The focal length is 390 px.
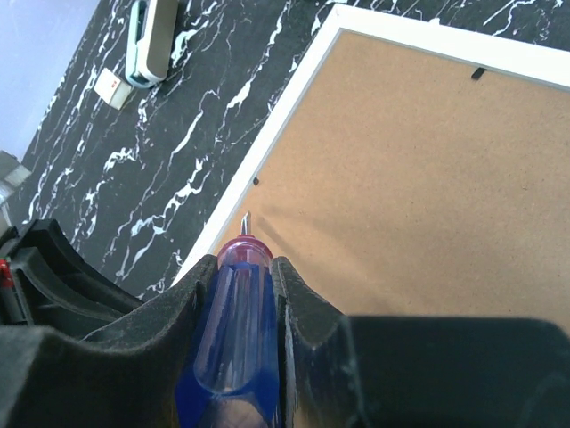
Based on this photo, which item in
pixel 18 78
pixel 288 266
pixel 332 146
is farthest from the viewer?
pixel 18 78

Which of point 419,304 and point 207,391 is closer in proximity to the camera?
point 207,391

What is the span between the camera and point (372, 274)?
8.48 inches

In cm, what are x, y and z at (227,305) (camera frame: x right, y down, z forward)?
(-1.7, 2.7, 11.4)

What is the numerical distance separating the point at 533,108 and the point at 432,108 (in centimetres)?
4.7

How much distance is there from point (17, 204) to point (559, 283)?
26.09 inches

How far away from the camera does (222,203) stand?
0.29 m

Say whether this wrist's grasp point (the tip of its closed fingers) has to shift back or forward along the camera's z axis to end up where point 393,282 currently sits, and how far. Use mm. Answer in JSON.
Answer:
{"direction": "forward", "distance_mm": 60}

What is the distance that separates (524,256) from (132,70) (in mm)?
375

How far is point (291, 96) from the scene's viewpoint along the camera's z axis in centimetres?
27.8

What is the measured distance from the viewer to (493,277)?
18.2 centimetres

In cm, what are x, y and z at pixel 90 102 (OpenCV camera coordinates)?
(-25.6, -14.7, 49.3)

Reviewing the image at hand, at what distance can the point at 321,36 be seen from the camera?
0.28 metres

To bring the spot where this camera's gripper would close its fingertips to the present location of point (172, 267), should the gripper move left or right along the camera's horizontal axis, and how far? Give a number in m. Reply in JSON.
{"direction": "left", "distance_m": 0.081}

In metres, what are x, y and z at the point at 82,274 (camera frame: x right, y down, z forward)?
(-0.153, 0.045, 0.282)

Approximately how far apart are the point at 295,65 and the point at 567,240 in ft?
0.69

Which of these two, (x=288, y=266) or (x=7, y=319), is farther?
(x=7, y=319)

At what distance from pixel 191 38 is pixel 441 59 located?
0.26 m

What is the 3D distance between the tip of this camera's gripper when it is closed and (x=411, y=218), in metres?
0.11

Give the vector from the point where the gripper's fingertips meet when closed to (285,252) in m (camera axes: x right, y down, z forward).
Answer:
(0.016, 0.006, 0.103)

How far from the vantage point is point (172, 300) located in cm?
9.5

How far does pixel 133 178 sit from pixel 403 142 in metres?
0.28

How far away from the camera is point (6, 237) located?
24.6 centimetres

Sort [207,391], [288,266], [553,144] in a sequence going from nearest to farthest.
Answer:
[207,391] < [288,266] < [553,144]

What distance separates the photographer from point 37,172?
548 mm

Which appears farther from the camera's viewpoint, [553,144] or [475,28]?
[475,28]

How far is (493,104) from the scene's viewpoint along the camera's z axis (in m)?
0.20
